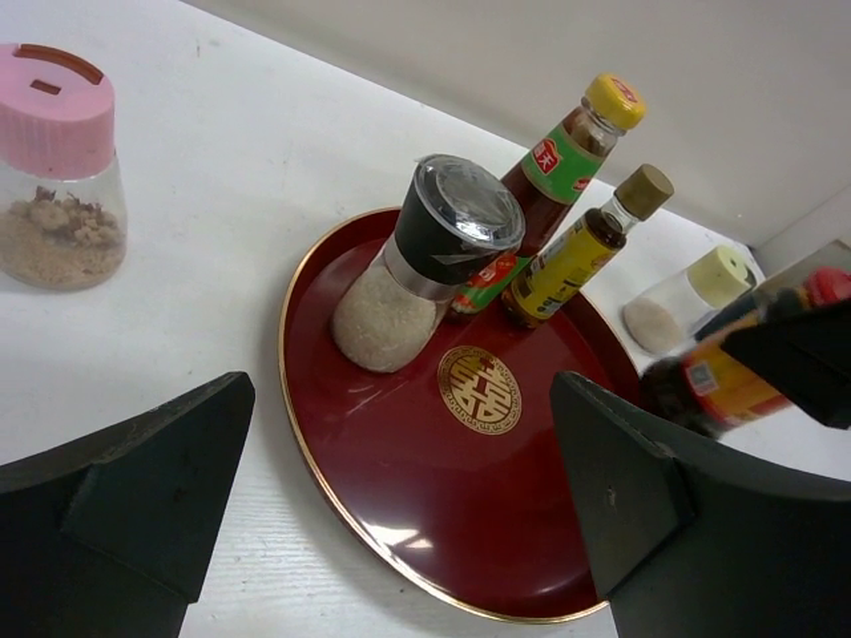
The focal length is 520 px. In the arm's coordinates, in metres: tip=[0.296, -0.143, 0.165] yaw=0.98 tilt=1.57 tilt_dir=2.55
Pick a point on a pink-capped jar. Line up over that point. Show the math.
Pink-capped jar: at (63, 213)
Where the gripper would land: (259, 534)
Error right in the picture: about -0.129 m
Error up in the picture: about 0.108 m
Picture right, in the arm's axes = (cos(yaw), sin(yaw)) = (cos(0.98), sin(0.98)) = (0.557, 0.830)
Picture up, in the arm's axes = (-sin(yaw), cos(yaw)) = (-0.830, 0.557)
Move = error right * picture right + error up * picture up = -0.129 * (0.557, 0.830) + 0.108 * (-0.830, 0.557) = (-0.161, -0.047) m
Target = tip + move = (0.296, -0.143) + (-0.161, -0.047) = (0.135, -0.190) m
Distance to move = sqrt((-0.161)^2 + (-0.047)^2) = 0.168 m
Lined up before moving (within 0.02 m)? 0.168 >= 0.02, so no
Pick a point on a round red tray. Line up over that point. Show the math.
Round red tray: at (432, 457)
Where the gripper would land: (259, 534)
Error right in the picture: about 0.094 m
Error up in the picture: about 0.059 m
Picture right, in the arm's axes = (cos(yaw), sin(yaw)) = (cos(0.98), sin(0.98)) = (0.557, 0.830)
Picture up, in the arm's axes = (-sin(yaw), cos(yaw)) = (-0.830, 0.557)
Move = error right * picture right + error up * picture up = 0.094 * (0.557, 0.830) + 0.059 * (-0.830, 0.557) = (0.003, 0.111) m
Target = tip + move = (0.296, -0.143) + (0.003, 0.111) = (0.299, -0.032) m
Distance to move = sqrt(0.003^2 + 0.111^2) = 0.111 m
Lined up before moving (within 0.02 m)? 0.111 >= 0.02, so no
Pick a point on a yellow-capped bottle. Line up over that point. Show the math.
Yellow-capped bottle: at (563, 269)
Where the gripper would land: (259, 534)
Error right in the picture: about 0.165 m
Error up in the picture: about 0.192 m
Picture right, in the arm's axes = (cos(yaw), sin(yaw)) = (cos(0.98), sin(0.98)) = (0.557, 0.830)
Picture up, in the arm's axes = (-sin(yaw), cos(yaw)) = (-0.830, 0.557)
Move = error right * picture right + error up * picture up = 0.165 * (0.557, 0.830) + 0.192 * (-0.830, 0.557) = (-0.067, 0.244) m
Target = tip + move = (0.296, -0.143) + (-0.067, 0.244) = (0.229, 0.101) m
Distance to move = sqrt((-0.067)^2 + 0.244^2) = 0.253 m
Lined up before moving (within 0.02 m)? 0.253 >= 0.02, so no
